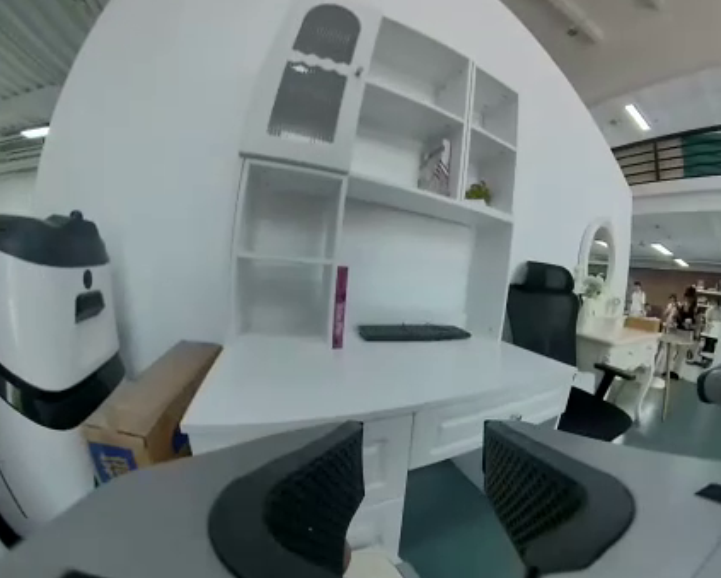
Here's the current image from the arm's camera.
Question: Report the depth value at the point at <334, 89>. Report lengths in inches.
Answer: 27.7 inches

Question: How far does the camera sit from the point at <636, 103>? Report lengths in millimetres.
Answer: 2510 millimetres

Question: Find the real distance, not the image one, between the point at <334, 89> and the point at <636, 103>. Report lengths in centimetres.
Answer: 634.7 centimetres

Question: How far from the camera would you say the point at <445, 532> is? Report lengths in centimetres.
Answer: 78.8 centimetres

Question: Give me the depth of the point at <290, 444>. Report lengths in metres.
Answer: 0.092 metres

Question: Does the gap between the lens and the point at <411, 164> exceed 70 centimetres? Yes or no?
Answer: yes

